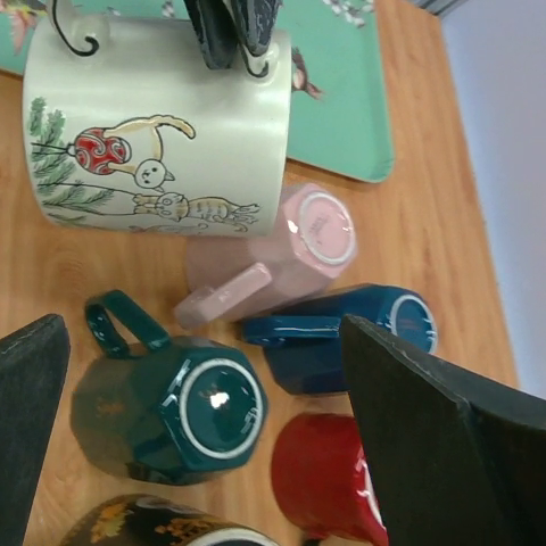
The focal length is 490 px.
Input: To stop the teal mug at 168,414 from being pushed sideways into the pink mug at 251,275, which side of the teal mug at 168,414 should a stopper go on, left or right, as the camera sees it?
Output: Right.
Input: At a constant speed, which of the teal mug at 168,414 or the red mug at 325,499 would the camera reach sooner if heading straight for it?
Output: The teal mug.
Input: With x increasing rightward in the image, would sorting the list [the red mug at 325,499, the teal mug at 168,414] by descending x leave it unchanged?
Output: Yes.
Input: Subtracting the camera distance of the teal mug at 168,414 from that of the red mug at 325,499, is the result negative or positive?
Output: Positive.
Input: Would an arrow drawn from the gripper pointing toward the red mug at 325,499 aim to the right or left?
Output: Right.
